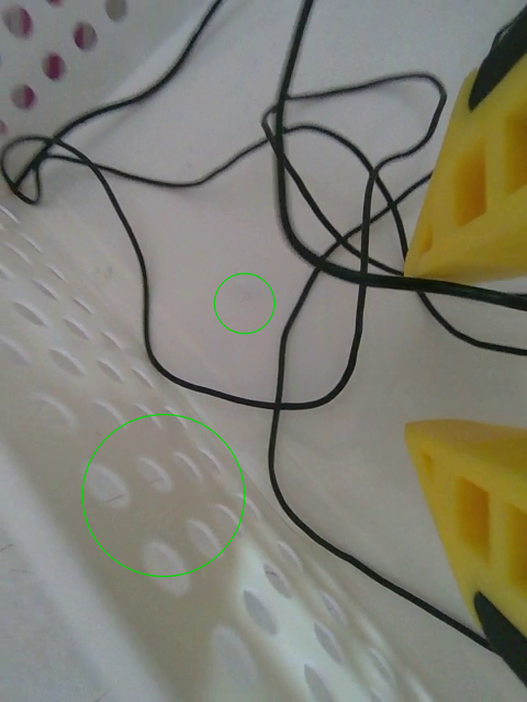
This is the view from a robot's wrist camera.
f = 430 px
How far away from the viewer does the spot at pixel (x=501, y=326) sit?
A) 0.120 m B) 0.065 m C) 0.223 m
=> A
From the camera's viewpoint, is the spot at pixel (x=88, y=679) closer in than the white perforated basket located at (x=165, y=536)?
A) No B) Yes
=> A
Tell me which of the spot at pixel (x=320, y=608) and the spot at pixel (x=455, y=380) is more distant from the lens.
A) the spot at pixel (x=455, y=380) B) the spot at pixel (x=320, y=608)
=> A
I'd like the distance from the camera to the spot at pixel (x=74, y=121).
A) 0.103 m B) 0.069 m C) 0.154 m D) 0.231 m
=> C
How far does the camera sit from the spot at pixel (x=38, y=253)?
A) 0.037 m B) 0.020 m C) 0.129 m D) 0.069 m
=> C
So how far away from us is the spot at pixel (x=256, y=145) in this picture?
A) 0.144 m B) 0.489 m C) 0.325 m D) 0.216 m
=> A
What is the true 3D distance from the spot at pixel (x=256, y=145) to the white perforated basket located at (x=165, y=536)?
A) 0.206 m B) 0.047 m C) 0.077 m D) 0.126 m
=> D
